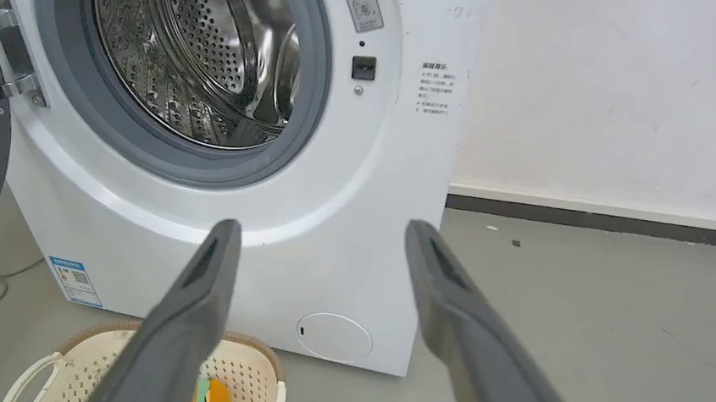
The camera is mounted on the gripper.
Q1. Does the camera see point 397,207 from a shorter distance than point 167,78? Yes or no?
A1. yes

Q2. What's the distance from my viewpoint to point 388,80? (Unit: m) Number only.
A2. 0.401

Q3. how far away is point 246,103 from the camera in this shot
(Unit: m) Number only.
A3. 0.859

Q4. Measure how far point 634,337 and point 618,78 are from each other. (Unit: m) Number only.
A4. 0.478

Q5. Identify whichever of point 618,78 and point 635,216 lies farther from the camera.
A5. point 635,216

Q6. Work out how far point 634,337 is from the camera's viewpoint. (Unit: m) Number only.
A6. 0.764

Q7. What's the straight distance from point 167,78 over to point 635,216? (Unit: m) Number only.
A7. 1.032

